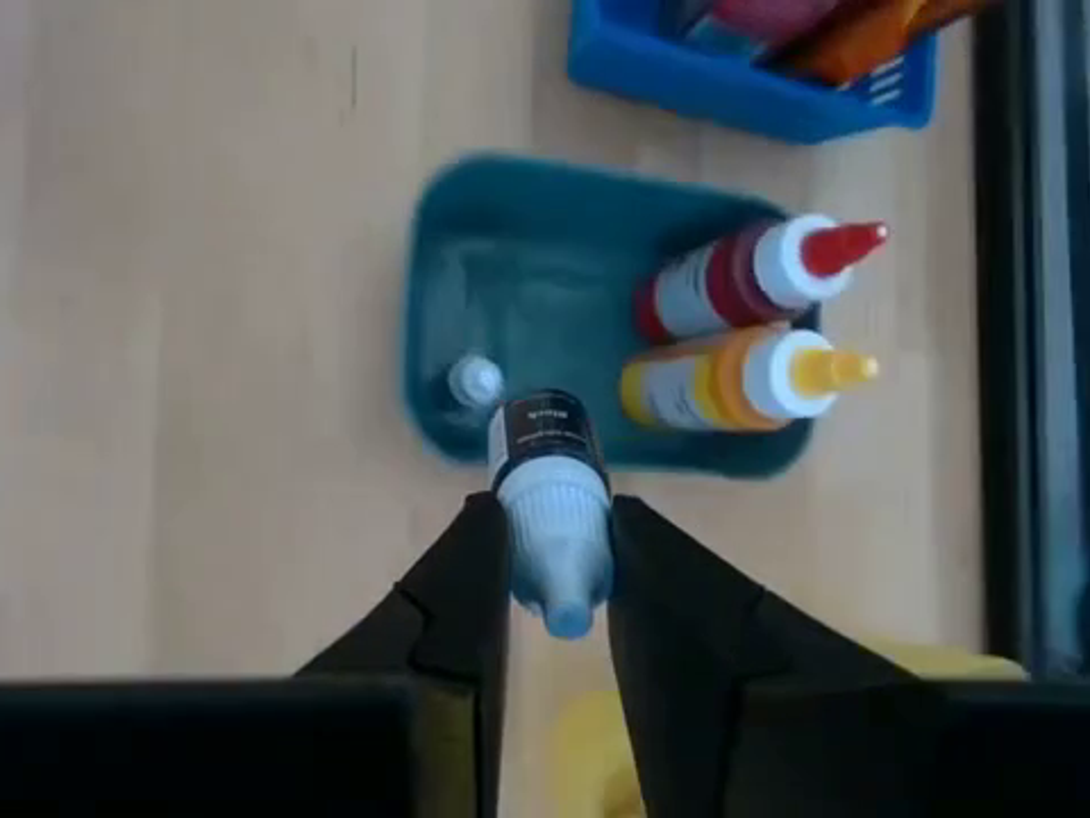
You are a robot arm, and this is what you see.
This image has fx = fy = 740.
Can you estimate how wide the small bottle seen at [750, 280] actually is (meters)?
Approx. 0.033 metres.
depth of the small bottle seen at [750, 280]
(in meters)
Approx. 0.245 metres.
